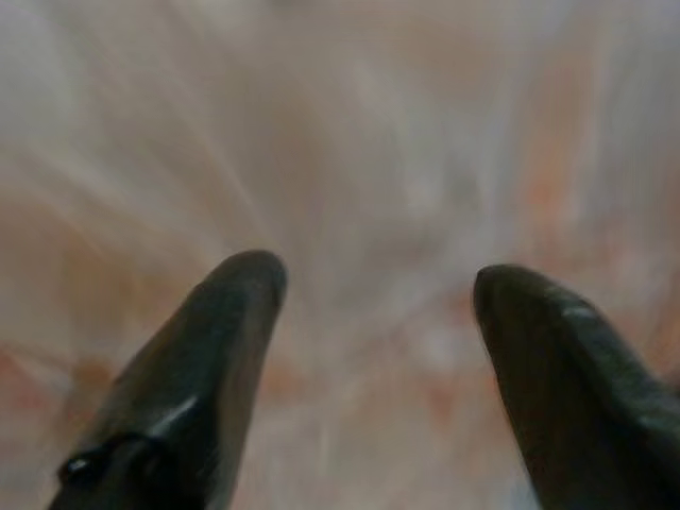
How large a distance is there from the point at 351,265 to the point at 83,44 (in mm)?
116

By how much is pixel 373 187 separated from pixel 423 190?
0.020m

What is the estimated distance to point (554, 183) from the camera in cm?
17.7

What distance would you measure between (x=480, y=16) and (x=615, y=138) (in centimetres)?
8.5

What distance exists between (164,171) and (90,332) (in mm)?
82

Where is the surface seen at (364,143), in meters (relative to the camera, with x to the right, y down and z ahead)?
(0.009, -0.036, 0.143)

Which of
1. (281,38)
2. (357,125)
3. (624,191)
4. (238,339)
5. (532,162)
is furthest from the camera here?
(624,191)

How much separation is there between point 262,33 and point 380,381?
0.653ft

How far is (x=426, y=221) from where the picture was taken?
0.172 m

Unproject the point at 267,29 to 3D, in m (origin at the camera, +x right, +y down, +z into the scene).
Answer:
(-0.019, -0.059, 0.112)

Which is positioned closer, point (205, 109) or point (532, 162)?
point (205, 109)

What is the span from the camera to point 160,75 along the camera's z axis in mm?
114

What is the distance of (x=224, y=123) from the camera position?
0.127 metres

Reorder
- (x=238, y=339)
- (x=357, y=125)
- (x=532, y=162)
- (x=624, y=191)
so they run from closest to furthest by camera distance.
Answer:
(x=238, y=339) → (x=357, y=125) → (x=532, y=162) → (x=624, y=191)

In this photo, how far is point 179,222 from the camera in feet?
0.481

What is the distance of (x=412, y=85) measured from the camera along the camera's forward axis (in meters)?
0.133

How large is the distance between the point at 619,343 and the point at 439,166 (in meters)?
0.103

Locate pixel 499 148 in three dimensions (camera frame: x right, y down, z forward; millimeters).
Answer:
(60, -38, 158)

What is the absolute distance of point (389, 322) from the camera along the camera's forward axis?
0.214 m

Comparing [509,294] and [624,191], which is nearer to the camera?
[509,294]

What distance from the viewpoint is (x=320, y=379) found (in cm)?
23.5

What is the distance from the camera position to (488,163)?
0.161m
